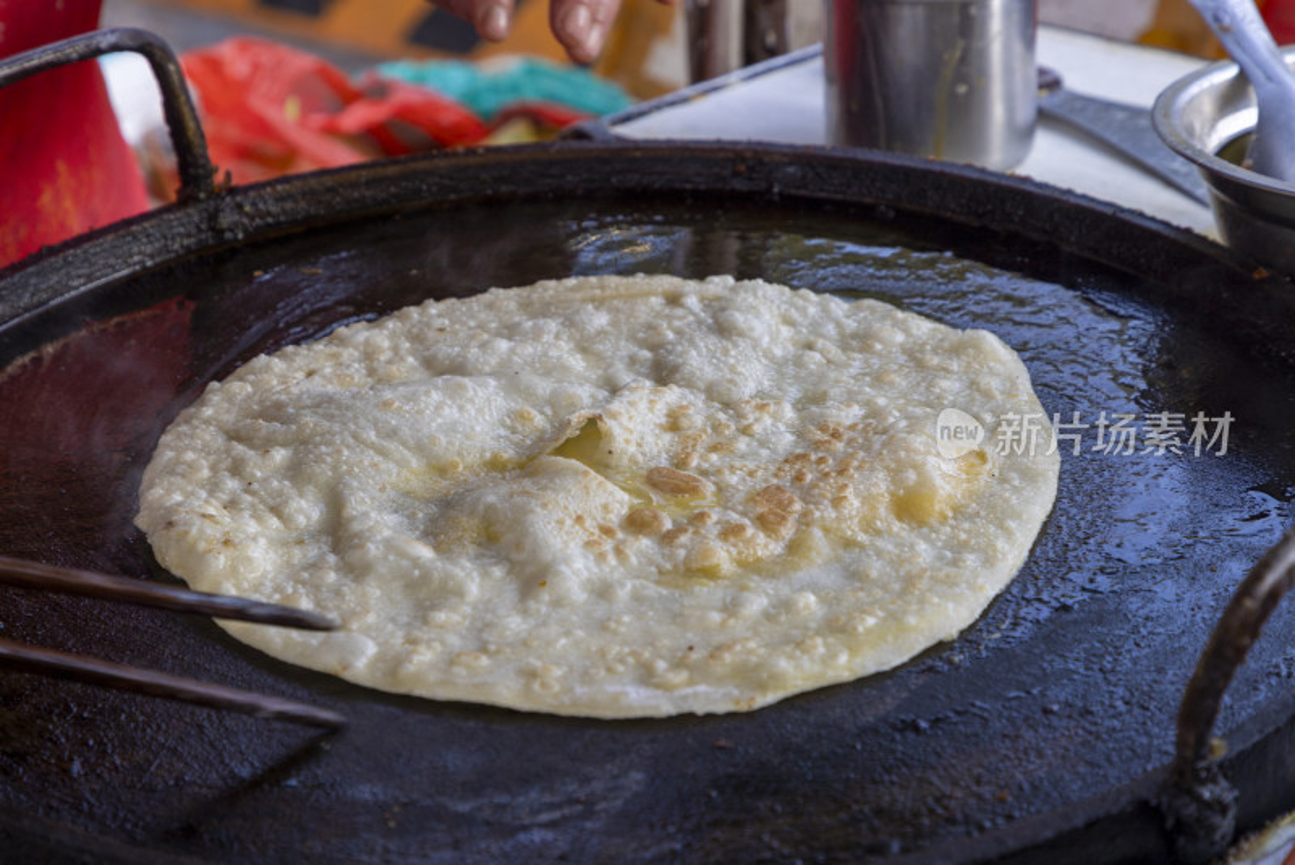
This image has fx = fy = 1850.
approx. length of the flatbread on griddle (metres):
0.270
